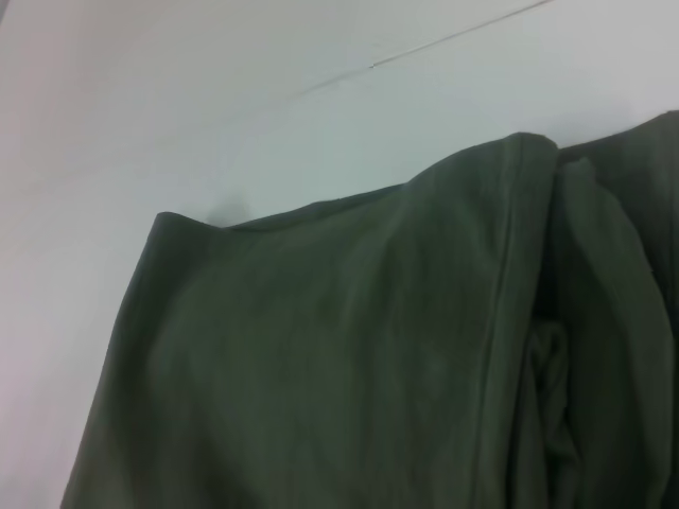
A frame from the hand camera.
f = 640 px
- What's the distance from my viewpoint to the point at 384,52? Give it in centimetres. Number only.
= 34.9
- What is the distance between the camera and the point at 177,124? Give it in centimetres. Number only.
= 44.7
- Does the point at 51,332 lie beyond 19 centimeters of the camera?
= Yes.
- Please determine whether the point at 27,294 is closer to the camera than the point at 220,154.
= No.
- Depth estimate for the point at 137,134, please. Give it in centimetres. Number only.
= 47.5
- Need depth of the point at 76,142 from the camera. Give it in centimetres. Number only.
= 53.0
